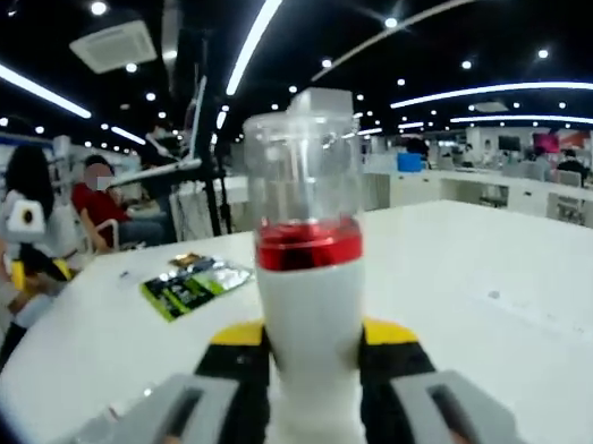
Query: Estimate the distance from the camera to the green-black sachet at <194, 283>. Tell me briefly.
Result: 12.2 inches from the camera.
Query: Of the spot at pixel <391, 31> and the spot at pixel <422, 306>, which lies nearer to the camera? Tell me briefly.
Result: The spot at pixel <422, 306>, by the look of it.
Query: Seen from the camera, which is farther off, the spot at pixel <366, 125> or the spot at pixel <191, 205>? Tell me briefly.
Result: Probably the spot at pixel <366, 125>.
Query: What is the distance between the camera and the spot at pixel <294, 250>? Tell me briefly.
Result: The depth is 3.1 inches.
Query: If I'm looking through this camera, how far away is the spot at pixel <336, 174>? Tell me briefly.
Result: 3.1 inches from the camera.
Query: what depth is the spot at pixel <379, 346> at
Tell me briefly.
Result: Depth: 3.2 inches.
